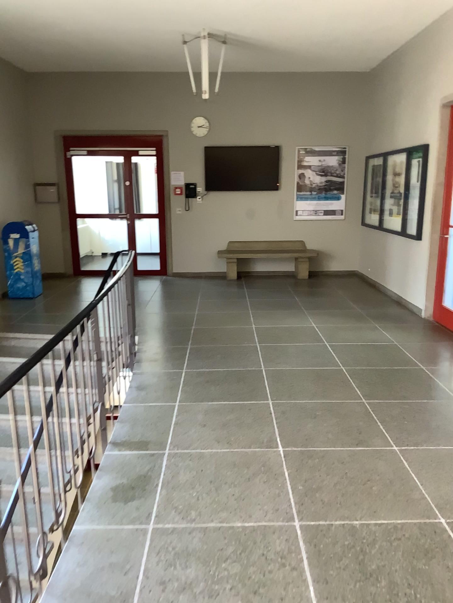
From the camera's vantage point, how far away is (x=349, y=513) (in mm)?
2414

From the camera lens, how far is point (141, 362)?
4.55 metres

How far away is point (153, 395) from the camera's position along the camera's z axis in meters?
3.84

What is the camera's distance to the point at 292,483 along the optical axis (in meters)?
2.67

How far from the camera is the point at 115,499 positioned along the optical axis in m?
2.56

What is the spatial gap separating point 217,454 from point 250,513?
0.59 m

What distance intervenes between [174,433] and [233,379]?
99cm

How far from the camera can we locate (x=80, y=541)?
7.35ft

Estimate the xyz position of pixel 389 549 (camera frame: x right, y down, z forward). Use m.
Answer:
(0.71, 1.10, 2.18)

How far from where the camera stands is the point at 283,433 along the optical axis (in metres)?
3.20

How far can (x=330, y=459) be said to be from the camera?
2.88m

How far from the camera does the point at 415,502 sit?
249cm

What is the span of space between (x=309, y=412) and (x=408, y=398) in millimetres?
786

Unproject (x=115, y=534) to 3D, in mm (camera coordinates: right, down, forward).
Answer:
(-502, 1096, 2289)

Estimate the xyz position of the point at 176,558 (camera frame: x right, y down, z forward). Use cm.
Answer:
(-21, 113, 214)
